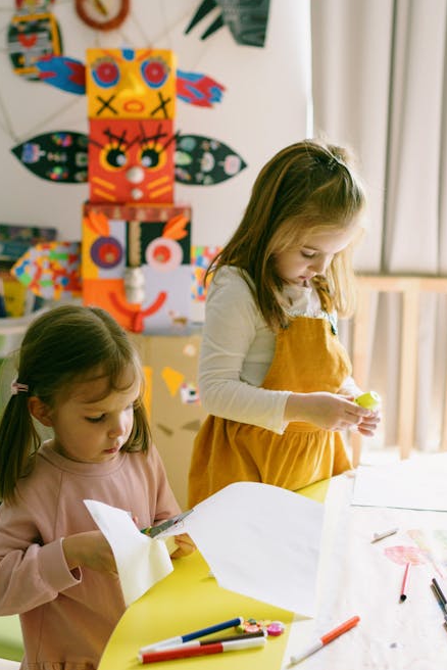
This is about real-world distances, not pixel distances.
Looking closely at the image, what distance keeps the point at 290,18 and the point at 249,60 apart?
0.57ft

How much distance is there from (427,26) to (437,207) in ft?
1.71

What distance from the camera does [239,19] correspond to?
256 cm

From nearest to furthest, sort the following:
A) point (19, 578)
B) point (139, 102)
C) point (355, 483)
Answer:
point (19, 578) < point (355, 483) < point (139, 102)

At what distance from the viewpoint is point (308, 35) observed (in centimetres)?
257

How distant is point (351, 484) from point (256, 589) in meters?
0.39

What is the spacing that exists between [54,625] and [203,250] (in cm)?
154

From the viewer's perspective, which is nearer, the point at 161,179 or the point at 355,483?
the point at 355,483

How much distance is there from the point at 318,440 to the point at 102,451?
1.42 ft

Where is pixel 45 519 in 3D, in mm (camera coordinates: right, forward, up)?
(-217, 1073, -225)

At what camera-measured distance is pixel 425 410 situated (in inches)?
104

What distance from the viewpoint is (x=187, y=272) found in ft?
7.89

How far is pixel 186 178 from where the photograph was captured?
2675mm

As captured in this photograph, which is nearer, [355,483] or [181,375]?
[355,483]

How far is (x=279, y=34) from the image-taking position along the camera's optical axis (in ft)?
8.45

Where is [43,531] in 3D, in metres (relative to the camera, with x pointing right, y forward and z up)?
(-0.22, 1.07, -0.24)

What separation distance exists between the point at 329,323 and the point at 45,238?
4.96 ft

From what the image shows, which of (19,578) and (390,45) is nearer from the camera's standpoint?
(19,578)

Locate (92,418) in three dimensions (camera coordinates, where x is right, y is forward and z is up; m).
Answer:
(-0.16, 1.09, -0.10)

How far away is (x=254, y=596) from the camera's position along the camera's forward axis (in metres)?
0.88

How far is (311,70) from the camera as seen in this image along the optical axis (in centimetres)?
254

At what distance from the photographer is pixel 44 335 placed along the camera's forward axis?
3.59 feet

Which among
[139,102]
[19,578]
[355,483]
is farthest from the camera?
[139,102]
